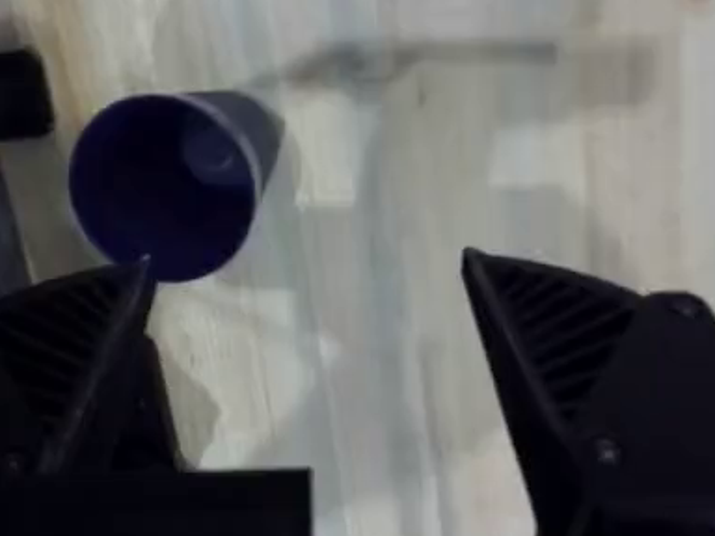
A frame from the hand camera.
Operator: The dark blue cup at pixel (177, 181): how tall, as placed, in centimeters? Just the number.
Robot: 9.7
